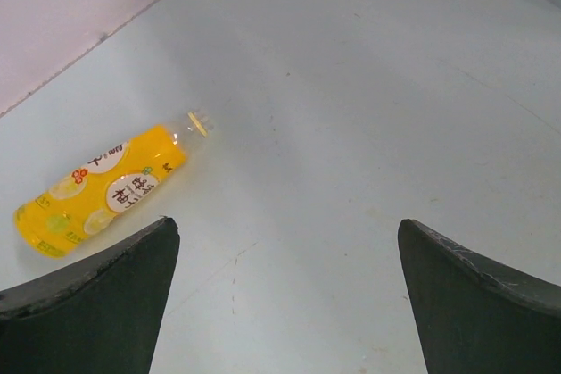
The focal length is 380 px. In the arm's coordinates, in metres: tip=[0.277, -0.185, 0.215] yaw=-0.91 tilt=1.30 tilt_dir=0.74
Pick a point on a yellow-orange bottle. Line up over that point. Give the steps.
Yellow-orange bottle: pixel (101, 190)
Going straight down, the gripper lands at: (353, 293)
Offset right in the image ≈ -0.231 m
Offset up in the image ≈ 0.099 m
Image right, in the arm's axes = (cos(yaw), sin(yaw)) = (cos(-0.91), sin(-0.91)) = (0.614, -0.790)
Image up, in the arm's axes = (-sin(yaw), cos(yaw)) = (0.790, 0.614)
Move = offset right * image right + offset up * image up = -0.231 * (0.614, -0.790) + 0.099 * (0.790, 0.614) = (-0.064, 0.243) m
Target = tip + move = (0.277, -0.185) + (-0.064, 0.243) = (0.213, 0.058) m
Distance to move = sqrt((-0.064)^2 + 0.243^2) = 0.251 m
Lined up before moving (within 0.02 m)? 0.251 >= 0.02, so no
